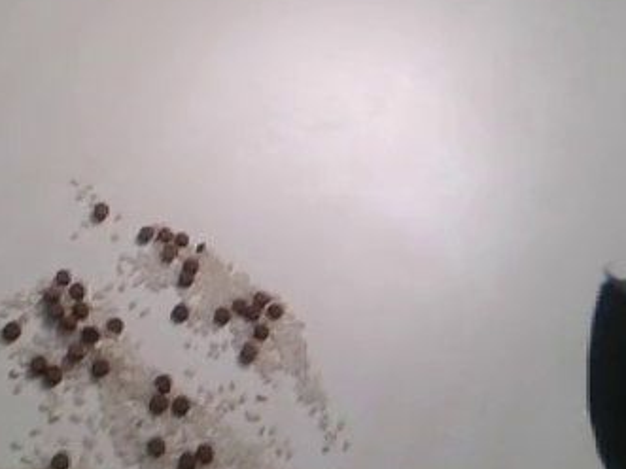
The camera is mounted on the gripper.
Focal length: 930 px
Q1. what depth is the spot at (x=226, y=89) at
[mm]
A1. 540 mm

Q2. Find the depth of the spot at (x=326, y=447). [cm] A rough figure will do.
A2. 43 cm

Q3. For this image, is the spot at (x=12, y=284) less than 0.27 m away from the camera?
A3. Nope

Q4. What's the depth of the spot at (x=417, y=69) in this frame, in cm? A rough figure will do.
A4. 62 cm

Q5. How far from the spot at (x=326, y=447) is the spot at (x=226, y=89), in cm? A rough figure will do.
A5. 22 cm

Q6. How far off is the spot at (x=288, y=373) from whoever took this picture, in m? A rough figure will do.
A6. 0.44 m

